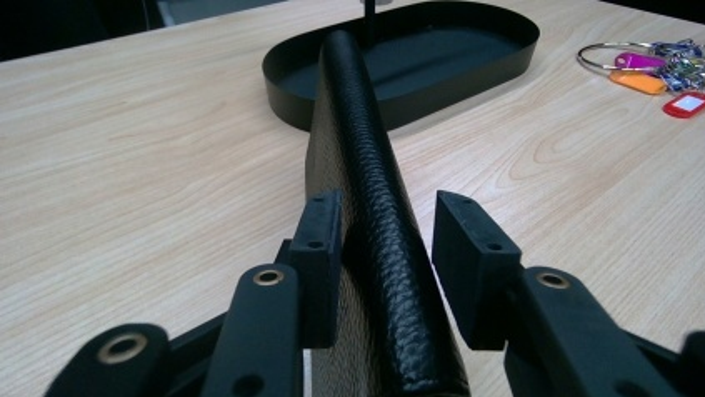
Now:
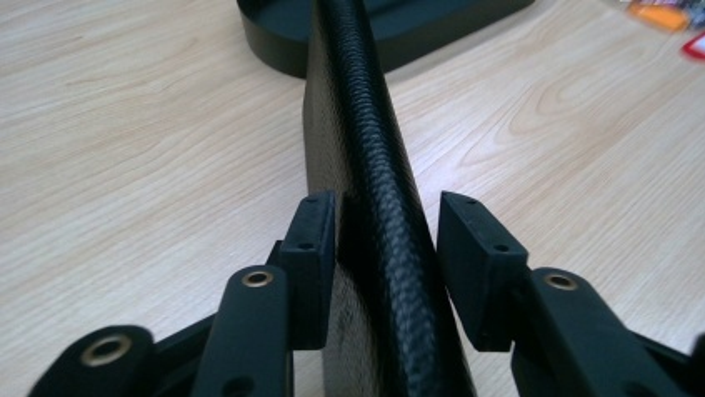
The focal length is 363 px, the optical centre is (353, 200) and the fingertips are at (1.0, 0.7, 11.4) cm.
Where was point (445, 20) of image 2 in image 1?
[446, 84]
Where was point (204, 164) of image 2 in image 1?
[226, 205]
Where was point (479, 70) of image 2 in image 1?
[478, 126]
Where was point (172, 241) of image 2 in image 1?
[192, 272]
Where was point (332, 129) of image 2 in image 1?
[334, 154]
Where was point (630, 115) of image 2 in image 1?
[623, 163]
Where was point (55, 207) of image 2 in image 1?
[87, 242]
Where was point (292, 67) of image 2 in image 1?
[308, 123]
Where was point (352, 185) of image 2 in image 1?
[352, 205]
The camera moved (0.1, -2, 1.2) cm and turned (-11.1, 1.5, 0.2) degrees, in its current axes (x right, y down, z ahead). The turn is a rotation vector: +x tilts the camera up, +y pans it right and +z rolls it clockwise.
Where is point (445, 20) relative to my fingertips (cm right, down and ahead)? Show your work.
In image 1: (446, 84)
Lens distortion: small
Corrected for the turn = (446, 84) rotated by (11.1, -1.5, -0.2) degrees = (443, 1)
Parallax in y = 1 − 20 = -19 px
Pixels from centre = 1 − 200 = -199 px
Depth = (focal length × move down − pixels from centre × move ahead) / parallax = (363 × (-2) − (-199) × 1.2) / (-19) = (-726 − (-238.8)) / (-19) = -487.2 / (-19) = 25.6 cm
Right of the camera = (x − centre x) × depth / focal length = (445 − 353) × 25.6 / 363 = 6.5 cm
Down from the camera = (y − centre y) × depth / focal length = (20 − 200) × 25.6 / 363 = -12.7 cm
Offset = (right, down, depth) − fingertips = (6.5, -12.7, 25.6) − (1.0, 0.7, 11.4) = (5.5, -13.4, 14.2) cm
Would closing now pinch that exact spot? no
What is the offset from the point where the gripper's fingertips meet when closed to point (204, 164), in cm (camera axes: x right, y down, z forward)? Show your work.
In image 1: (226, 205)
Lens distortion: small
Corrected for the turn = (226, 205) rotated by (11.1, -1.5, -0.2) degrees = (213, 134)
Parallax in y = 134 − 164 = -30 px
Pixels from centre = 134 − 200 = -66 px
Depth = (focal length × move down − pixels from centre × move ahead) / parallax = (363 × (-2) − (-66) × 1.2) / (-30) = (-726 − (-79.2)) / (-30) = -646.8 / (-30) = 21.6 cm
Right of the camera = (x − centre x) × depth / focal length = (204 − 353) × 21.6 / 363 = -8.9 cm
Down from the camera = (y − centre y) × depth / focal length = (164 − 200) × 21.6 / 363 = -2.1 cm
Offset = (right, down, depth) − fingertips = (-8.9, -2.1, 21.6) − (1.0, 0.7, 11.4) = (-9.9, -2.8, 10.2) cm
Would closing now pinch that exact spot? no
